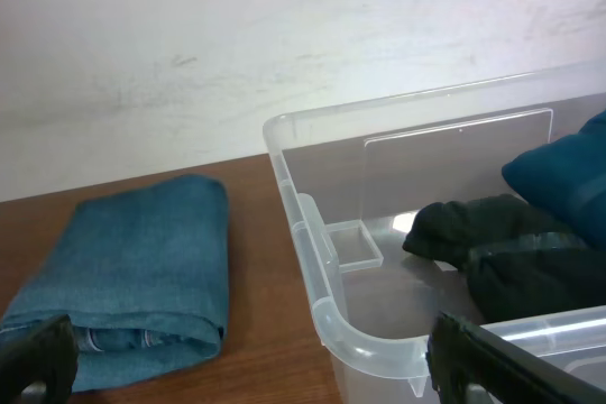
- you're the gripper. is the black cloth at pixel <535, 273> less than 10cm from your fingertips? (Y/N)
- N
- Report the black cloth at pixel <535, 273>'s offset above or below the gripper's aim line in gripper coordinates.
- 8.7cm down
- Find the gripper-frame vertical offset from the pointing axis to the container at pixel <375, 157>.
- 5.0cm down
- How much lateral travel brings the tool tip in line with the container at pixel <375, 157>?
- 12.3cm to the right
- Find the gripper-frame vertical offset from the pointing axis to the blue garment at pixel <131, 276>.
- 12.4cm down
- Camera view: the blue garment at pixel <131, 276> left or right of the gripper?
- left
